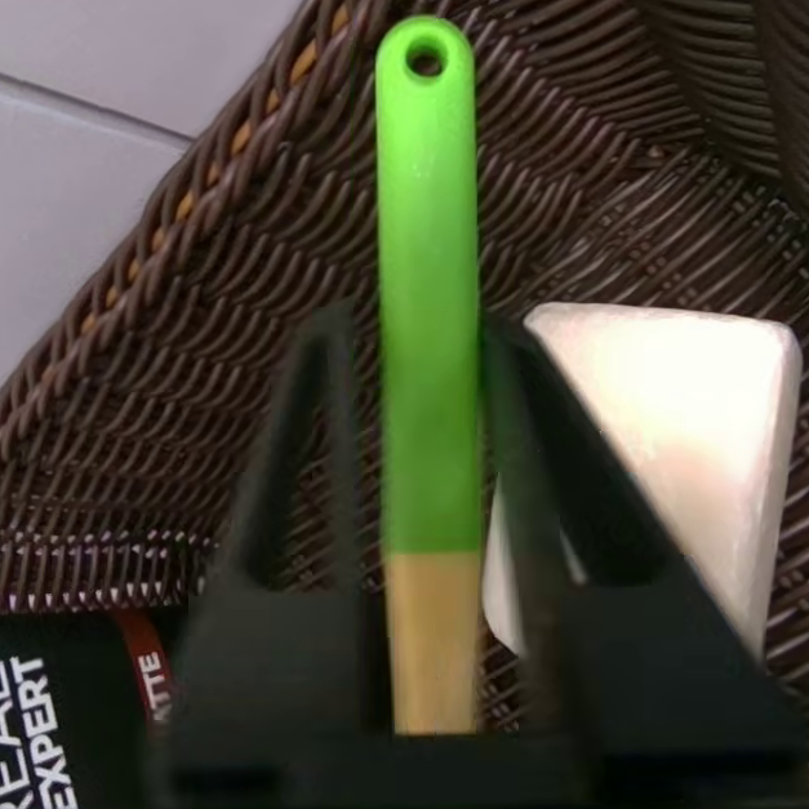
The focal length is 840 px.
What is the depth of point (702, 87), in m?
0.173
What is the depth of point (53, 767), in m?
0.171
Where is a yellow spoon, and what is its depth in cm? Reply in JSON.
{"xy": [429, 280], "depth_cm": 12.2}
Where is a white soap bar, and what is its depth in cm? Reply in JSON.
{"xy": [688, 448], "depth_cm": 17.1}
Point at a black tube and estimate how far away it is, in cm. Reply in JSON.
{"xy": [31, 720], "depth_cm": 17.2}
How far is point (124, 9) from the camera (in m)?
0.145
